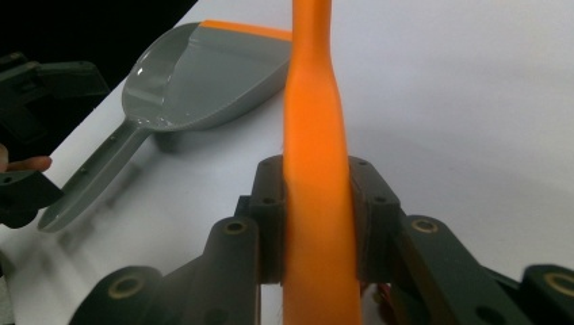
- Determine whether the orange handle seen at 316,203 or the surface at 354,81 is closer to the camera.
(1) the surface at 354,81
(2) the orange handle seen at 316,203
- 2
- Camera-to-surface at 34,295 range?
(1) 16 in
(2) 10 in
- 2
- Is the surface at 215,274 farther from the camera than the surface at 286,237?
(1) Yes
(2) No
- 2
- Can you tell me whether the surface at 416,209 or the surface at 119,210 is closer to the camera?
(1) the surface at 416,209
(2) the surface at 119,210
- 1
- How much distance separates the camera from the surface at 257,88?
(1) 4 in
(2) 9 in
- 2
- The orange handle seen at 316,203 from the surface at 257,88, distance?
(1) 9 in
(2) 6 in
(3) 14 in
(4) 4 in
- 2
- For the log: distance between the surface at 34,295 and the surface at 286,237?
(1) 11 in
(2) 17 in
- 1
